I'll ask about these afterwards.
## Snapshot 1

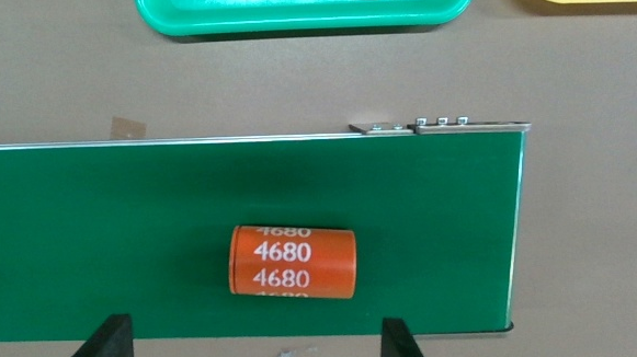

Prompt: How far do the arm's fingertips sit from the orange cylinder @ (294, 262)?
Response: 10.2 centimetres

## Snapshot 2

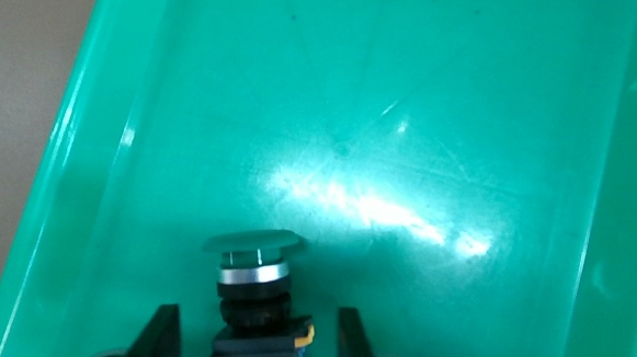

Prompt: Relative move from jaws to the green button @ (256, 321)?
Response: left 0.1 centimetres, up 0.5 centimetres, back 0.4 centimetres

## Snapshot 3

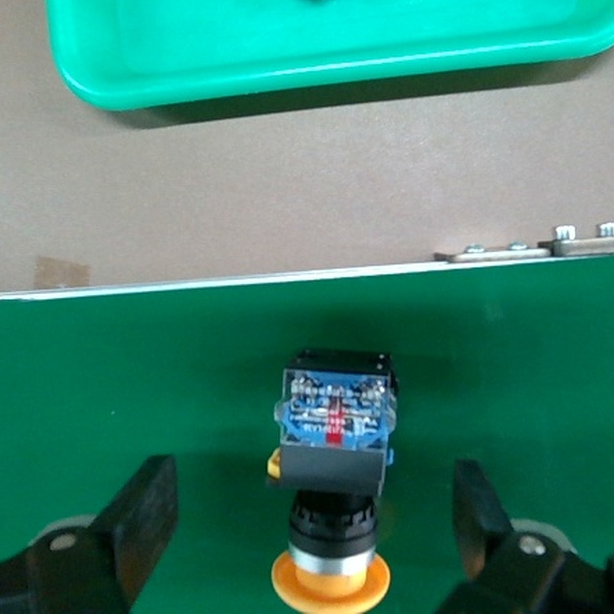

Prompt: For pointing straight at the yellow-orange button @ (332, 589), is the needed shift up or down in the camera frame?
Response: down

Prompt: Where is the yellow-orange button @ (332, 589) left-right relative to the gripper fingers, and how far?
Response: right 0.4 centimetres

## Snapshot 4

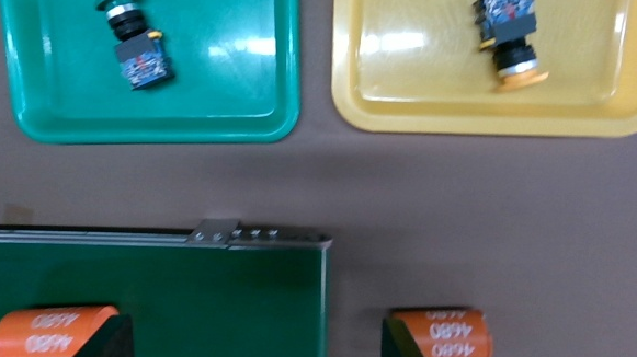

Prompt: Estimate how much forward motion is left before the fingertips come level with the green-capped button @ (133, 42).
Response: 20.5 centimetres

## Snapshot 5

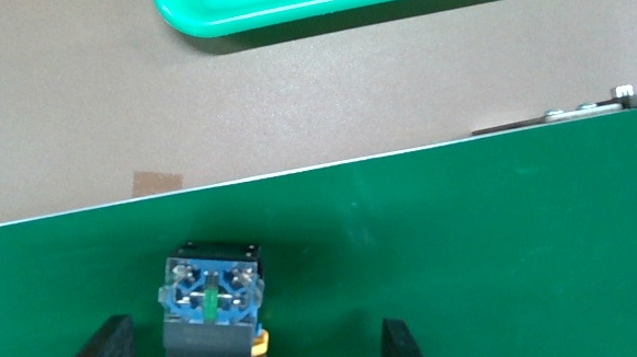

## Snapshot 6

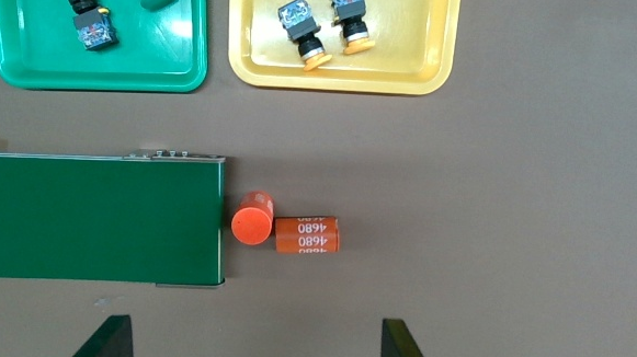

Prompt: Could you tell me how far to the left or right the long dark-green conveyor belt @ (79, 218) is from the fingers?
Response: left 23.1 centimetres

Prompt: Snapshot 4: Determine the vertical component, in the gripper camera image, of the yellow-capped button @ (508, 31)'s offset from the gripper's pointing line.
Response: up 15.2 centimetres

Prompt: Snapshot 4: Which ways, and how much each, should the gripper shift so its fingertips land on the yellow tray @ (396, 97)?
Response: right 10.6 centimetres, up 10.3 centimetres, forward 21.8 centimetres

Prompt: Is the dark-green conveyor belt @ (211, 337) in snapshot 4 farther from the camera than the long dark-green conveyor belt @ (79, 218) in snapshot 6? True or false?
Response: false

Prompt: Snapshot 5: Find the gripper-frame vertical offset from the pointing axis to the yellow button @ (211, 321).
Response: up 1.0 centimetres

